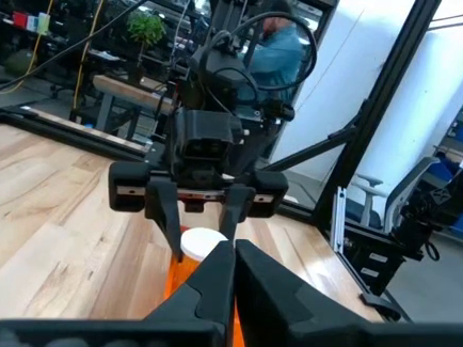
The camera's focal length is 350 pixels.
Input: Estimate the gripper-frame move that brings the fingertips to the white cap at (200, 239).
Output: 17 millimetres to the left; 88 millimetres down; 185 millimetres forward
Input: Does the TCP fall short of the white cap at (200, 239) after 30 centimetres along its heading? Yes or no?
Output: no
